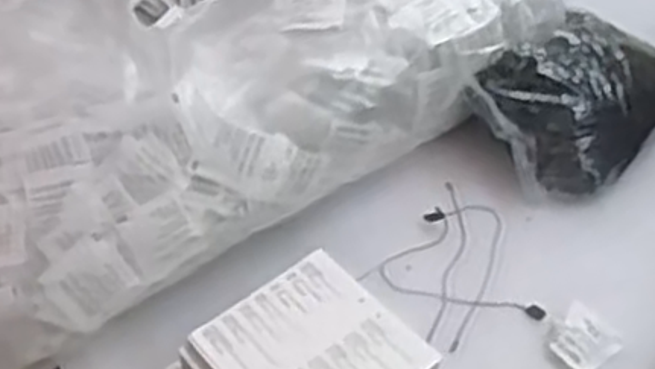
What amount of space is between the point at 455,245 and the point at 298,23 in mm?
178

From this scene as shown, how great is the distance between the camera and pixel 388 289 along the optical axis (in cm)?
64.8

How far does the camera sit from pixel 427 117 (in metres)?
0.69

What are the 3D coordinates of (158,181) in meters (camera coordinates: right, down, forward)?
(-0.098, -0.002, 0.618)

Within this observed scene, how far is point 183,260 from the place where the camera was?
0.62m

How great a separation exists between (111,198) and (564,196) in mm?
288

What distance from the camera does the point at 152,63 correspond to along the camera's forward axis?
2.117 ft

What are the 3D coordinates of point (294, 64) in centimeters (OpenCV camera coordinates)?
(-2.1, -7.6, 66.9)

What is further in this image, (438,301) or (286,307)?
(438,301)

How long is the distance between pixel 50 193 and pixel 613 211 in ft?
1.14

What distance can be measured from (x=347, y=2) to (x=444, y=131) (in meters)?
0.11

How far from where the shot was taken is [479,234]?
676 millimetres

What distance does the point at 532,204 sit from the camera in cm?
68.8

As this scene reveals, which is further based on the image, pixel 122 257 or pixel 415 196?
pixel 415 196

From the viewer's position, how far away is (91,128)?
627mm

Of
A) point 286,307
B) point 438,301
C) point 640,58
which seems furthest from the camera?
point 640,58

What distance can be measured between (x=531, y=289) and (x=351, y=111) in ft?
0.50

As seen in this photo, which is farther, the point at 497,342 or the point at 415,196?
the point at 415,196

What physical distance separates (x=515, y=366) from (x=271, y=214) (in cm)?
16.8

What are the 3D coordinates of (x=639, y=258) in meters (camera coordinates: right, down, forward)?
(0.188, 0.044, 0.642)

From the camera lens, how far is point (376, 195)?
2.268 ft

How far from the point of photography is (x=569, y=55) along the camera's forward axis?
0.69 metres

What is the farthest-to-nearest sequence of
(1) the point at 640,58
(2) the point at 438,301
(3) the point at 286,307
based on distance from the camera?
(1) the point at 640,58, (2) the point at 438,301, (3) the point at 286,307
